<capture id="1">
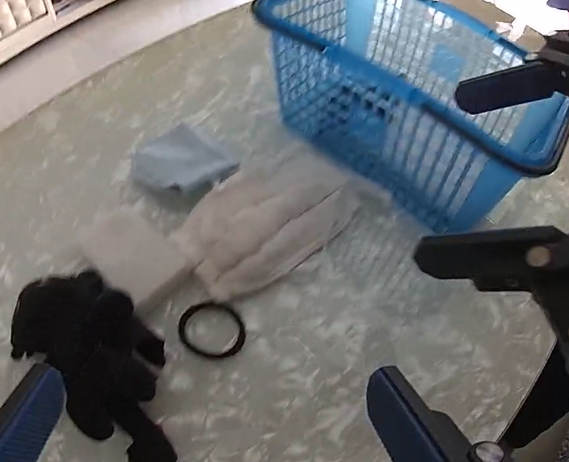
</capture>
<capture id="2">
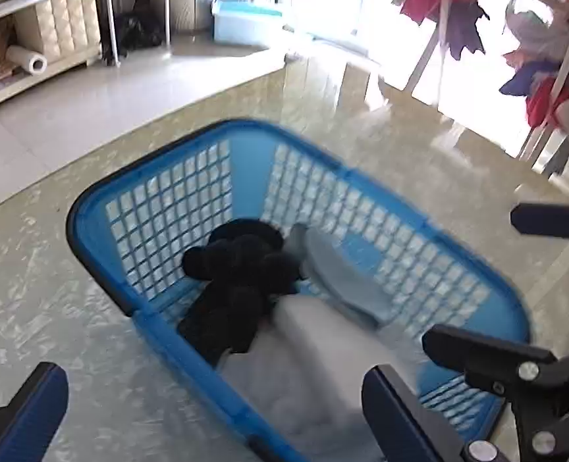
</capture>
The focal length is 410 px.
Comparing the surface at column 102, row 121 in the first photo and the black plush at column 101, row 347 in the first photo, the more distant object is the surface at column 102, row 121 in the first photo.
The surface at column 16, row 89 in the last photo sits 1224 mm from the camera.
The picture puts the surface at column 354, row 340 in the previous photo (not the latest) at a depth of 286 mm.
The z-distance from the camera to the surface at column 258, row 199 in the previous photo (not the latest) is 351 mm.
